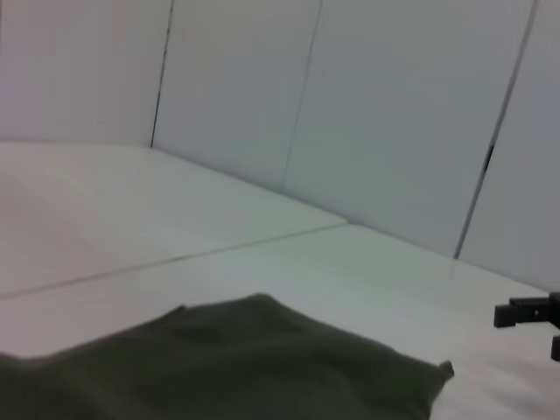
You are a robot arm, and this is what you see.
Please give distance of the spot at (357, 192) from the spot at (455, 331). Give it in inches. ~16.8 in
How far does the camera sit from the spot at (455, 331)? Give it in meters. ~0.595 m
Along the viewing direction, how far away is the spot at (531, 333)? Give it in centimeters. ~63.9 cm
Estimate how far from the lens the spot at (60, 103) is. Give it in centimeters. ~104.4 cm
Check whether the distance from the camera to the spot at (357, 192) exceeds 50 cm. yes
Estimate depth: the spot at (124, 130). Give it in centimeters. ~117.8 cm
